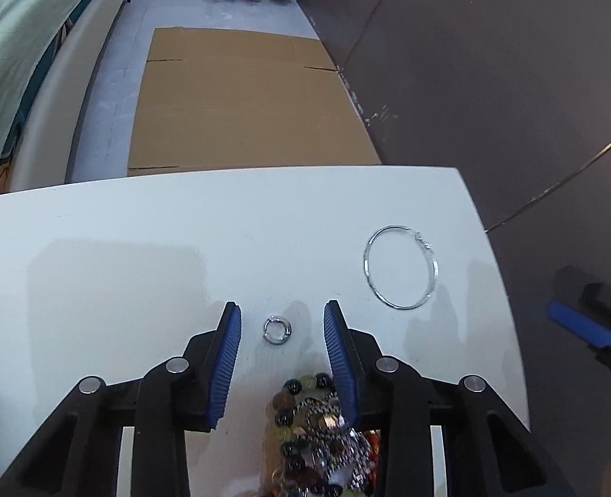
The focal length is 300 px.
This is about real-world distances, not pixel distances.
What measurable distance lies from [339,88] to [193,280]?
1.004 metres

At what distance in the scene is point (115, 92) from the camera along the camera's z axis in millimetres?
646

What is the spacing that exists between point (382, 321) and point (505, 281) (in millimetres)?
521

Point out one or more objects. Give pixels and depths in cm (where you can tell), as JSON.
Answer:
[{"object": "large thin silver hoop", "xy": [400, 267]}, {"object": "white table", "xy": [86, 283], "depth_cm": 11.1}, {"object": "small silver ring", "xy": [276, 330]}, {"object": "dark wall", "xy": [498, 70], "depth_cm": 43.7}]

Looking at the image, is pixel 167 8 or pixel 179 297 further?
pixel 167 8

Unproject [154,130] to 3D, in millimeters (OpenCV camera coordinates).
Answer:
(-382, -302, 648)

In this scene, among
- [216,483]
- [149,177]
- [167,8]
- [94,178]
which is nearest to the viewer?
[216,483]

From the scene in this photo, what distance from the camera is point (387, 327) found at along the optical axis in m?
0.156

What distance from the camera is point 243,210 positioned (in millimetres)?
153

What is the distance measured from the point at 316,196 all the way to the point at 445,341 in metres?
0.120

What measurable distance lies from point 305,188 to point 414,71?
2.345 feet

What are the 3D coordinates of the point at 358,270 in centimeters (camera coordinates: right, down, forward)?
(2.9, 1.2, 16.3)

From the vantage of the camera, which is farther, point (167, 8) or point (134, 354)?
point (167, 8)

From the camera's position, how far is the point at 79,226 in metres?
0.118

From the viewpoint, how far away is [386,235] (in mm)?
178

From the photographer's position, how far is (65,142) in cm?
41.2

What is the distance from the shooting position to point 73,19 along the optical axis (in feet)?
1.116

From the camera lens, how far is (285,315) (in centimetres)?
14.1
